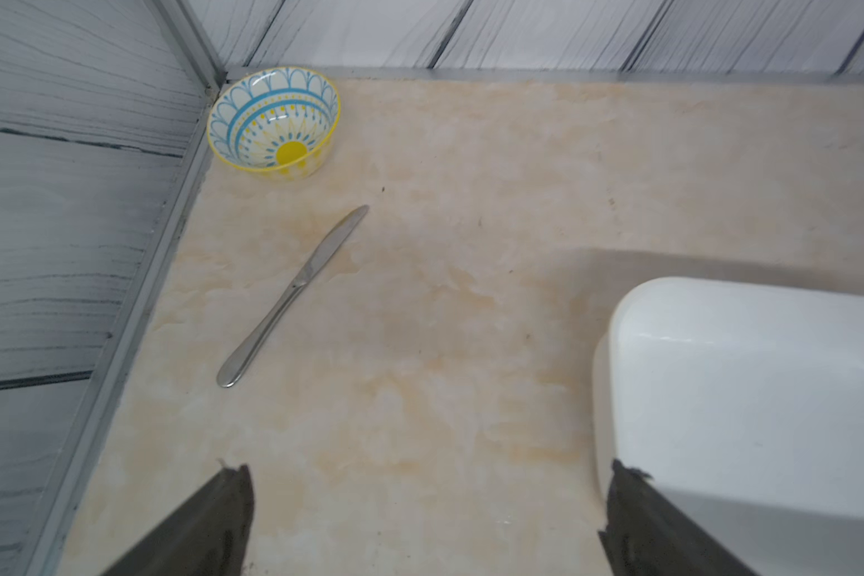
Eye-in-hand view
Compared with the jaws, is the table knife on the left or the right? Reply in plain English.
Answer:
Left!
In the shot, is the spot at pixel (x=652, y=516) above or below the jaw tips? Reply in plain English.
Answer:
In the shot, the spot at pixel (x=652, y=516) is below the jaw tips.
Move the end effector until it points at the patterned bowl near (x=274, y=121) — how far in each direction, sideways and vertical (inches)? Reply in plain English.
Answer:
Go 6 inches left and 2 inches up.
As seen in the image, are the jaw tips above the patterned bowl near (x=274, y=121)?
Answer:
No.
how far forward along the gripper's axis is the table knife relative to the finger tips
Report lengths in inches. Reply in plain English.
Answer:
Estimated 8 inches.
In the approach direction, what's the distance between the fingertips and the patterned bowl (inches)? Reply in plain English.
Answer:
14 inches along the approach axis.
